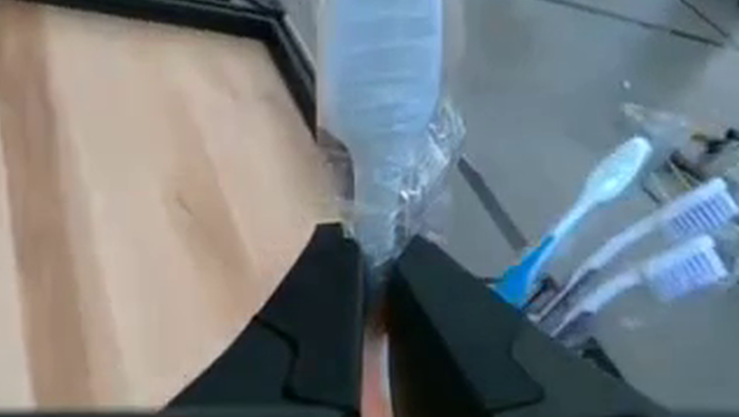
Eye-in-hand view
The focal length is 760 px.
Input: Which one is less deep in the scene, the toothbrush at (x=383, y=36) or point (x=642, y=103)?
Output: The toothbrush at (x=383, y=36).
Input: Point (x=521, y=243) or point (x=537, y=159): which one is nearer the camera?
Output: Point (x=521, y=243).
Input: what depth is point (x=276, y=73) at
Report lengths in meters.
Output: About 0.61 m.
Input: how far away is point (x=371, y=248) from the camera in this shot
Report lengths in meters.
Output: About 0.10 m.
